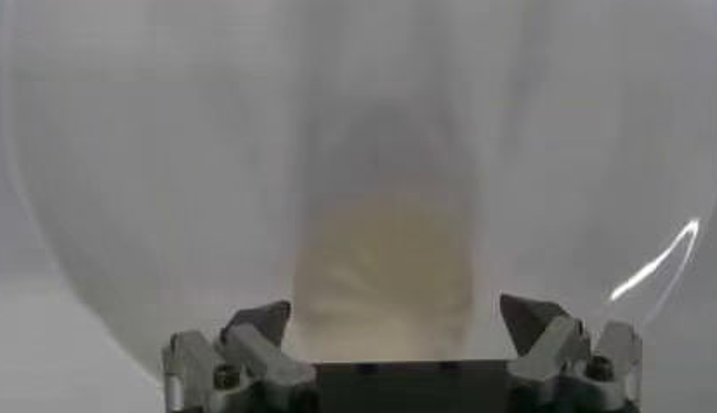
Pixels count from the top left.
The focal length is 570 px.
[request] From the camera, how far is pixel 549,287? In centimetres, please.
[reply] The z-distance from the camera to pixel 549,287 is 28.4 centimetres.
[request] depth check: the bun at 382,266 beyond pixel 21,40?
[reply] Yes
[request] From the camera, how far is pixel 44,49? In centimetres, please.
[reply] Pixel 44,49 appears at a camera distance of 22.1 centimetres.
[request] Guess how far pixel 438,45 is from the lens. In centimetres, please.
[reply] Along the camera's viewing axis, pixel 438,45 is 26.5 centimetres out.
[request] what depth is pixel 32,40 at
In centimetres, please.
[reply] From where the picture was taken, pixel 32,40 is about 21.8 centimetres away.
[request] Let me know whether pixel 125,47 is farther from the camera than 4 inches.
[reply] Yes
